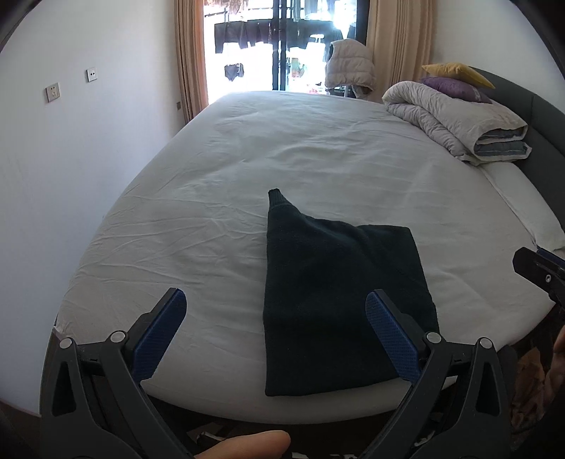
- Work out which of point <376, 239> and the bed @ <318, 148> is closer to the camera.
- point <376, 239>
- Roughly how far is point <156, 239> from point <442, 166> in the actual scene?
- about 96.7 cm
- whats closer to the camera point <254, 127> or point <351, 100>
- point <254, 127>
